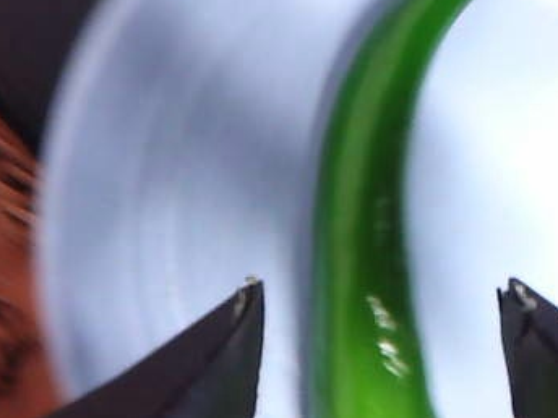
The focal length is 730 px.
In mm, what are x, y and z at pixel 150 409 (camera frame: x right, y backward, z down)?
(-15, -91, 23)

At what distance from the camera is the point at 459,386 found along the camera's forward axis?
250 mm

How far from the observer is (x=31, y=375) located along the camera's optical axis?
0.794 ft

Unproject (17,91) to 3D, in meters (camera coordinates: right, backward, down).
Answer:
(-0.083, -0.248, -0.038)

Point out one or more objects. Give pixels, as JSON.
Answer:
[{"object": "pepper", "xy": [373, 285]}]

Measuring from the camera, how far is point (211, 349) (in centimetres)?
10.6

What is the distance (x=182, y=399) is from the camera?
9.5 centimetres

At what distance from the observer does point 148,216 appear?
8.91 inches

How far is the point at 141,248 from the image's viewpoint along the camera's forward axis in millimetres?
225

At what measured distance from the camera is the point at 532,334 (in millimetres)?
108

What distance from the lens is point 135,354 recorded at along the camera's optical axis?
221 mm
